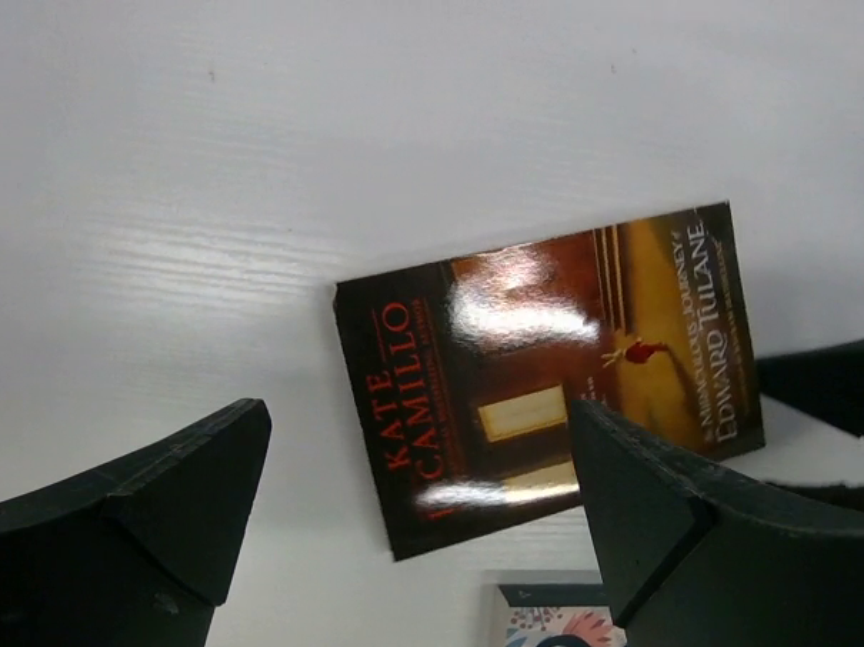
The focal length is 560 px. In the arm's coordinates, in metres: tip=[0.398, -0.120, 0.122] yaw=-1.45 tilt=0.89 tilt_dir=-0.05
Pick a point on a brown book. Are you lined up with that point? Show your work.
Brown book: pixel (470, 350)
Spot straight below the gripper: (381, 383)
Gap right in the picture: about 0.040 m
Gap up in the picture: about 0.014 m
Picture right, in the arm's axes = (cos(yaw), sin(yaw)) = (cos(-1.45), sin(-1.45)) = (0.121, -0.993)
Picture up, in the arm's axes = (-sin(yaw), cos(yaw)) = (0.993, 0.121)
Move = gap right * picture right + gap up * picture up = 0.040 * (0.121, -0.993) + 0.014 * (0.993, 0.121) = (0.019, -0.038) m
Goal = tip + move = (0.398, -0.120) + (0.019, -0.038) = (0.417, -0.158) m
Distance to move = sqrt(0.019^2 + (-0.038)^2) = 0.042 m
Lined up (within 0.02 m)? 0.042 >= 0.02, so no
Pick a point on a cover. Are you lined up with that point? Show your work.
Cover: pixel (556, 634)
Spot straight below the gripper: (381, 383)
Gap right in the picture: about 0.079 m
Gap up in the picture: about -0.119 m
Picture right, in the arm's axes = (cos(yaw), sin(yaw)) = (cos(-1.45), sin(-1.45)) = (0.121, -0.993)
Picture up, in the arm's axes = (-sin(yaw), cos(yaw)) = (0.993, 0.121)
Move = gap right * picture right + gap up * picture up = 0.079 * (0.121, -0.993) + (-0.119) * (0.993, 0.121) = (-0.109, -0.093) m
Goal = tip + move = (0.398, -0.120) + (-0.109, -0.093) = (0.289, -0.213) m
Distance to move = sqrt((-0.109)^2 + (-0.093)^2) = 0.143 m
Lined up (within 0.02 m)? 0.143 >= 0.02, so no
